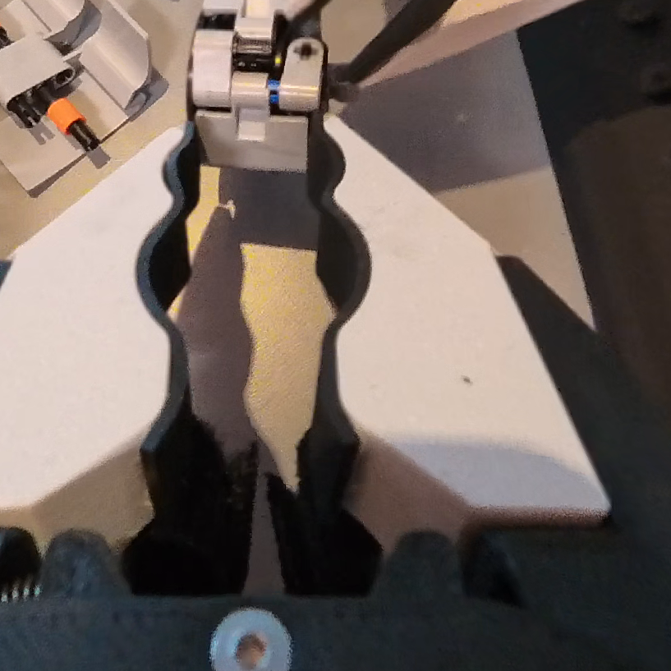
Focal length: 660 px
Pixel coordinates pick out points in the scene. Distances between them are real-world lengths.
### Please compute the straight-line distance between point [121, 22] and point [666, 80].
about 150mm

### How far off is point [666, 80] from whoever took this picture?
about 179mm

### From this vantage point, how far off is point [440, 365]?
about 82mm

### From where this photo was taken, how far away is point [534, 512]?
about 70mm

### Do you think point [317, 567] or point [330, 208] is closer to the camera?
point [330, 208]

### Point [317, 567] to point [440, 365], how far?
about 109mm

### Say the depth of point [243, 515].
about 176mm

